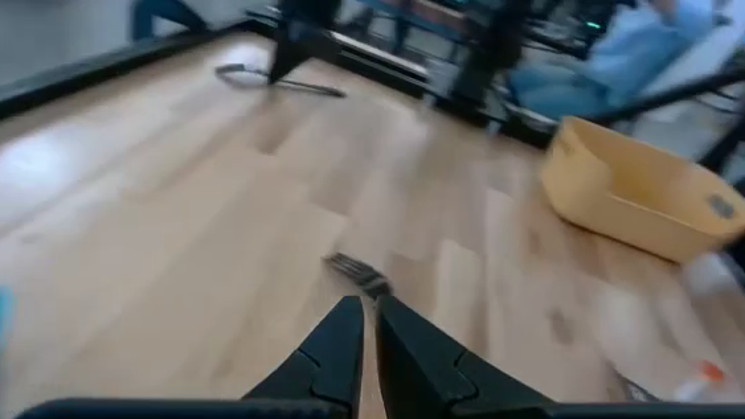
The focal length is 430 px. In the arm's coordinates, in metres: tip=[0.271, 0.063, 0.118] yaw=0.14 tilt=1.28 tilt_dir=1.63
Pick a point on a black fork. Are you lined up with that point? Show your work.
Black fork: pixel (360, 274)
Where the gripper would land if it went straight down: below the picture
Gap right in the picture ≈ 0.042 m
Gap up in the picture ≈ 0.159 m
Picture right, in the arm's axes = (cos(yaw), sin(yaw)) = (cos(0.14), sin(0.14)) = (0.990, 0.140)
Picture up, in the arm's axes = (-sin(yaw), cos(yaw)) = (-0.140, 0.990)
Move = gap right × picture right + gap up × picture up = 0.042 × (0.990, 0.140) + 0.159 × (-0.140, 0.990) = (0.019, 0.163) m
New position = tip + move = (0.271, 0.063) + (0.019, 0.163) = (0.290, 0.226) m
Distance to move = √(0.019² + 0.163²) = 0.164 m
Lined up (within 0.02 m)? 0.164 ≥ 0.02, so no
